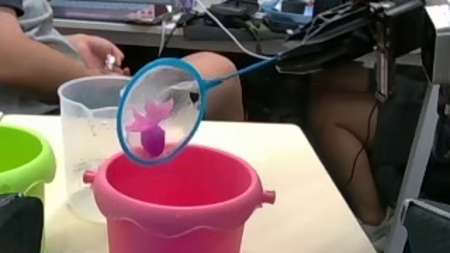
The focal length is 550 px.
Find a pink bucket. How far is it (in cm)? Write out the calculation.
Pixel: (182, 210)
Opposite edges: (97, 204), (262, 204)
Apparent size = 262 - 97 = 165 px
True size ≈ 10.9 cm
Distance = focal length × true size / apparent size = 550 × 10.9 / 165 = 36.3 cm
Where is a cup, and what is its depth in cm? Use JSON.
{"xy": [92, 138], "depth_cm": 46.8}
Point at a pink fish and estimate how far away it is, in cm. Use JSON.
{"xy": [145, 124], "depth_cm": 39.7}
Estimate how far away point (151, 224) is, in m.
0.349
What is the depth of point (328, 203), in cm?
58.6
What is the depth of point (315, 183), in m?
0.627
